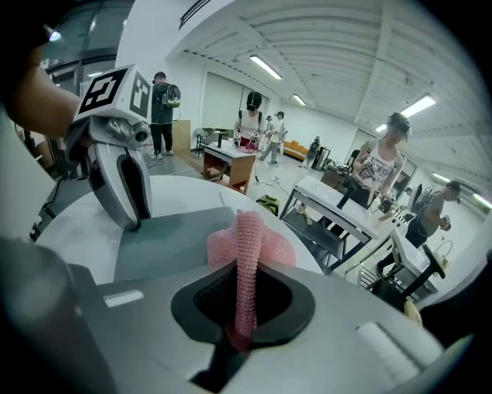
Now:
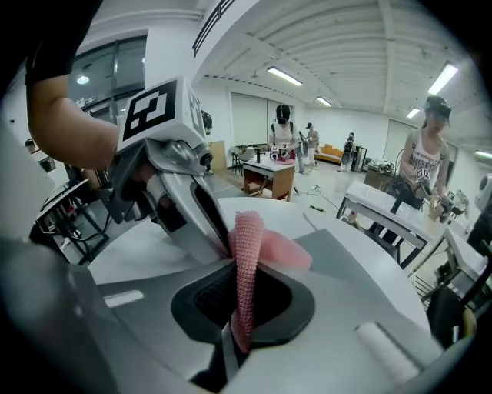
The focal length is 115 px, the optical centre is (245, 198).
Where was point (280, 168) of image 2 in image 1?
[240, 155]
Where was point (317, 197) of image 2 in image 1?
[275, 188]
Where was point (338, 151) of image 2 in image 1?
[303, 149]
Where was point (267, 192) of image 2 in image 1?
[226, 178]
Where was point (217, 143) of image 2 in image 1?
[182, 122]
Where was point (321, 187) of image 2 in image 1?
[281, 179]
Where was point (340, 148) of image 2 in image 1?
[306, 146]
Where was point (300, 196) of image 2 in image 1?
[259, 185]
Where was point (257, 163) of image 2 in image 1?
[218, 148]
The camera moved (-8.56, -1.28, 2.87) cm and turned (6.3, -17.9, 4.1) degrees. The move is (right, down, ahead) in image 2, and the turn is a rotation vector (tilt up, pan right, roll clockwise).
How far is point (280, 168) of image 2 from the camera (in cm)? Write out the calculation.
Same point in image 1: (240, 155)
Lens distortion: small
Corrected for the turn = (240, 155) rotated by (-6.3, 17.9, -4.1) degrees = (274, 167)
Parallax in x = 274 - 280 = -6 px, too small to triangulate
Estimated depth ~ 124.7 cm
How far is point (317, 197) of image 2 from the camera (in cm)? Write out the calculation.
Same point in image 1: (275, 188)
Lens distortion: too large to triangulate
Estimated depth ~ 214.7 cm
